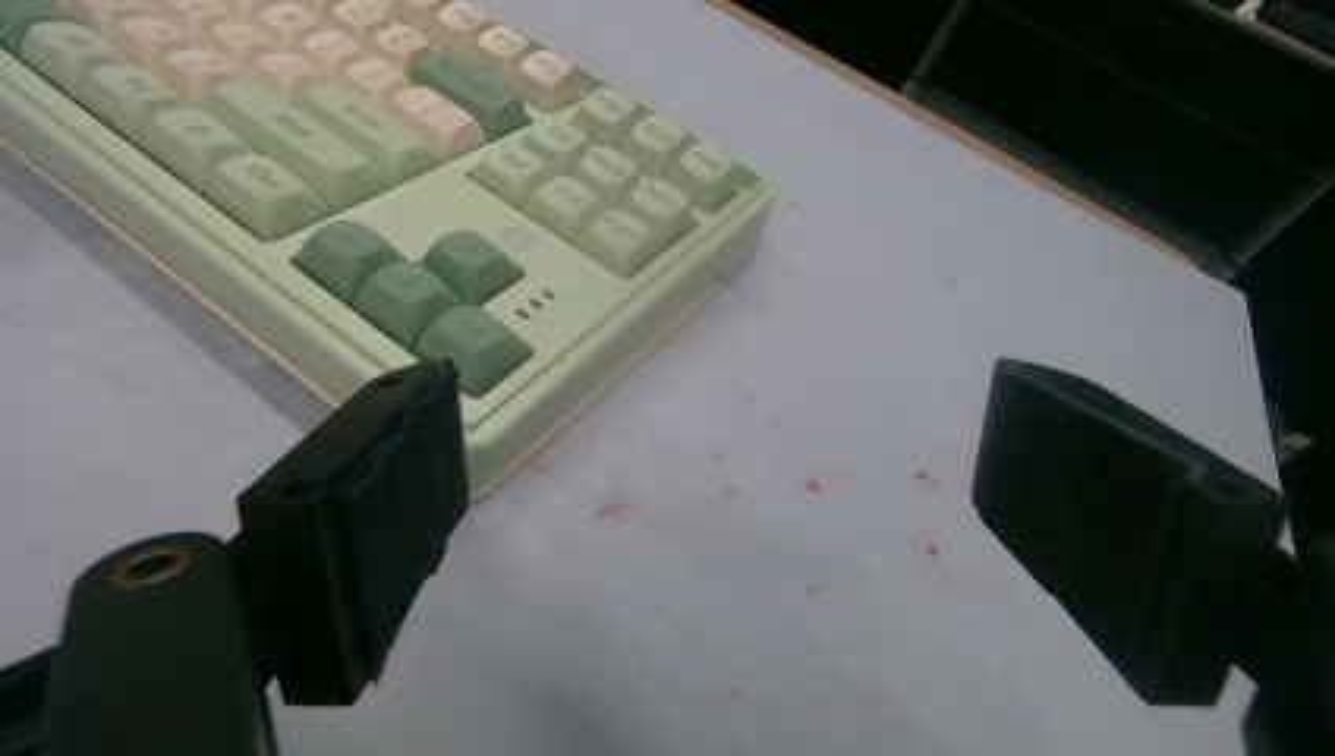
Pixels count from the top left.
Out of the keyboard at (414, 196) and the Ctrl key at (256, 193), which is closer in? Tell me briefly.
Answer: That's the Ctrl key.
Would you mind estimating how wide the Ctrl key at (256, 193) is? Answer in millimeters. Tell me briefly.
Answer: Looks like 22 mm.
